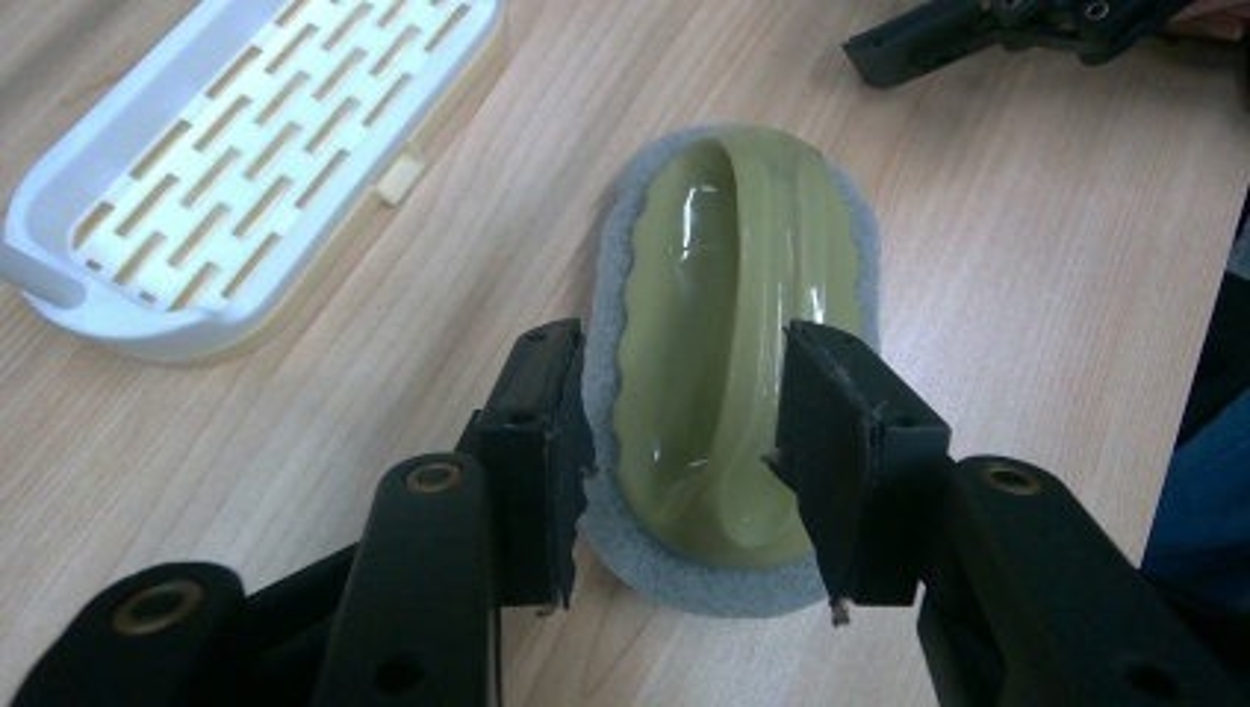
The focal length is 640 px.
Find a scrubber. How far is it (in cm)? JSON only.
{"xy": [741, 228], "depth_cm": 14.8}
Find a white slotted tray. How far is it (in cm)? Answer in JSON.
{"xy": [263, 128], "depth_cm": 18.7}
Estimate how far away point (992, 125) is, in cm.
22.2
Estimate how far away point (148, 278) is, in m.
0.17
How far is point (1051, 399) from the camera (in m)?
0.20
